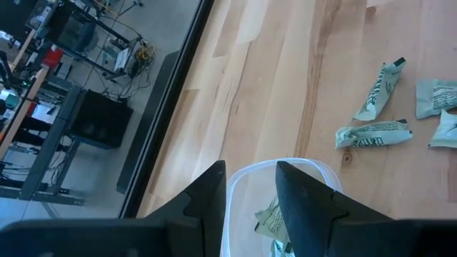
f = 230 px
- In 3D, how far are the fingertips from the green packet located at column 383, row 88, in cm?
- 13.8 cm
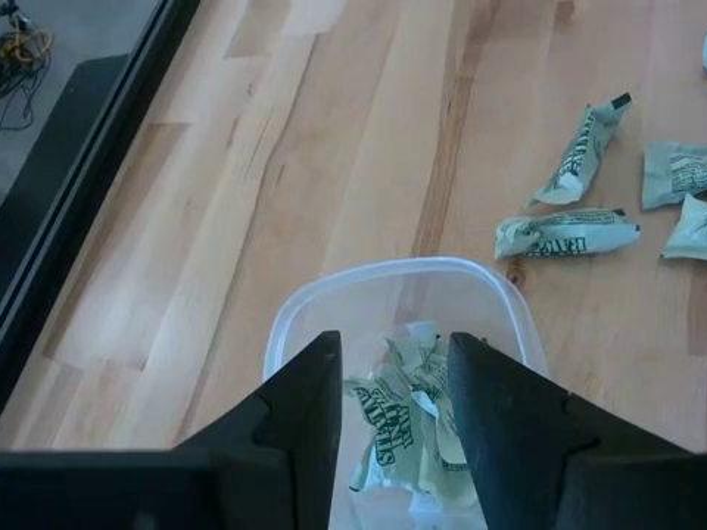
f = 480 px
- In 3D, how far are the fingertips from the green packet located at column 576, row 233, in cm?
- 11.2 cm
